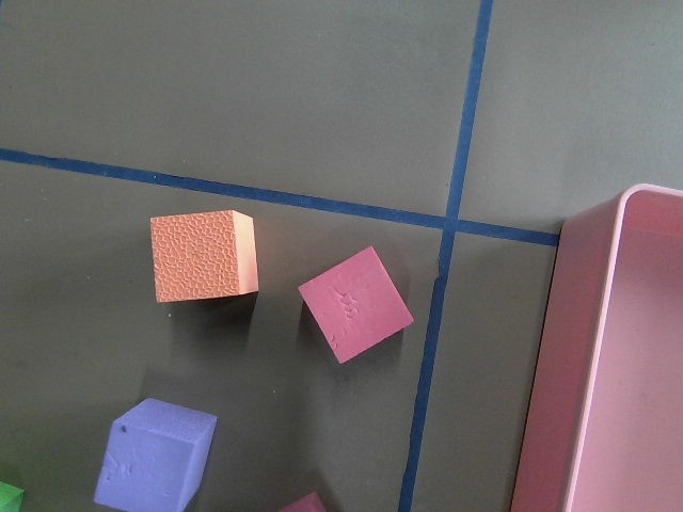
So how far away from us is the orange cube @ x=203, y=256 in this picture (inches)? About 13.5in.
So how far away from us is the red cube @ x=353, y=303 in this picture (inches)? About 13.4in.
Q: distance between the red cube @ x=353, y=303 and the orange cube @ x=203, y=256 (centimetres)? Close to 10.9cm.
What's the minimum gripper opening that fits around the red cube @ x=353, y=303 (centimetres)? Something like 5.9cm.
